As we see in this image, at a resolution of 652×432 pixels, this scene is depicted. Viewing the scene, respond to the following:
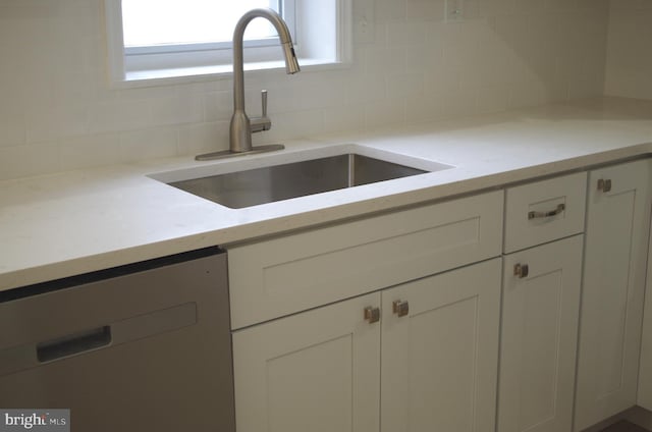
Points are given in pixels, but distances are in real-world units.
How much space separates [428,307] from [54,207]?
89 cm

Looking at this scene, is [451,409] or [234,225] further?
[451,409]

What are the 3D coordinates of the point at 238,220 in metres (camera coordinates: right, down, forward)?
(-0.17, 0.01, 1.68)

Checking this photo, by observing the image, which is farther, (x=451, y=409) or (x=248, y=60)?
(x=248, y=60)

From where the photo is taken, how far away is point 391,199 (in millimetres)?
1888

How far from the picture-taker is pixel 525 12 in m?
2.99

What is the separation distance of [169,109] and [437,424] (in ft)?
3.54

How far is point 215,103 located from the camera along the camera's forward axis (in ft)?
7.68

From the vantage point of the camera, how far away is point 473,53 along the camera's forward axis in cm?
288

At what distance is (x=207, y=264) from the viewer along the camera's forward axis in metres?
1.63

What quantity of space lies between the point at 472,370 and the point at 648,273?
2.41 ft

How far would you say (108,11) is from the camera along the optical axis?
210cm

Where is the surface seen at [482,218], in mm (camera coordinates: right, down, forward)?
(389, 6, 2113)

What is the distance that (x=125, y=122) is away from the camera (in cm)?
220

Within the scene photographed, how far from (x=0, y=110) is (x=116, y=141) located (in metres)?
0.30

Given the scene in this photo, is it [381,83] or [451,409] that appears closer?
[451,409]

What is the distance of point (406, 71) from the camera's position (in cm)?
274

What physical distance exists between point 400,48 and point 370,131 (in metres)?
0.30

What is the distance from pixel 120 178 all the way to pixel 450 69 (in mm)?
1272

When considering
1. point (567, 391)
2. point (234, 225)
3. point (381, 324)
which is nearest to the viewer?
point (234, 225)

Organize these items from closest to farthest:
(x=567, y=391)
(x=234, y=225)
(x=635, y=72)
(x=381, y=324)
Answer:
(x=234, y=225) < (x=381, y=324) < (x=567, y=391) < (x=635, y=72)

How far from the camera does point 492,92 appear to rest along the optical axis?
2.97 meters

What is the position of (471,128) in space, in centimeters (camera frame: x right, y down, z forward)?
(46, -28, 269)
